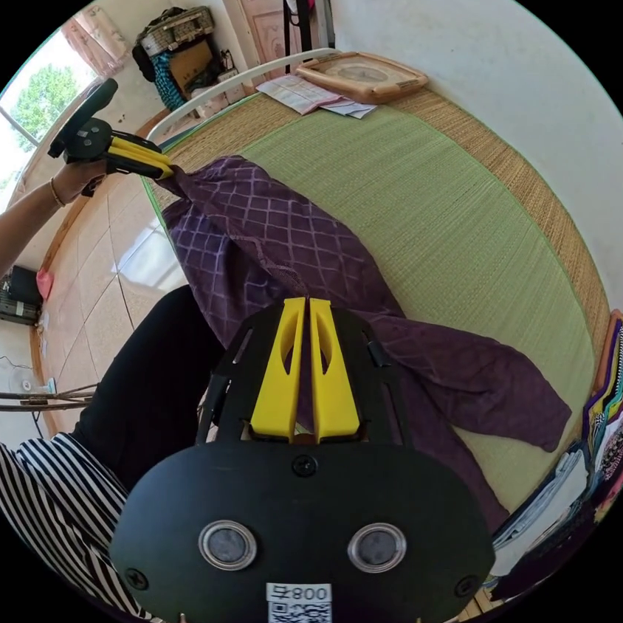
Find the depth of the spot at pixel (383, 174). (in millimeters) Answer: That's 374 mm.
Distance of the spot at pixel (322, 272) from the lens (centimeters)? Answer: Estimated at 31.0 cm.
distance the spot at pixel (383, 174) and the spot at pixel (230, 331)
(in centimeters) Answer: Estimated: 44.1 cm.
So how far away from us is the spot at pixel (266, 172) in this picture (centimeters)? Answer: It's 36.8 cm away.
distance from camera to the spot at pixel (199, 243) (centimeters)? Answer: It's 35.7 cm away.
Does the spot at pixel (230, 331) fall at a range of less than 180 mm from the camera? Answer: no
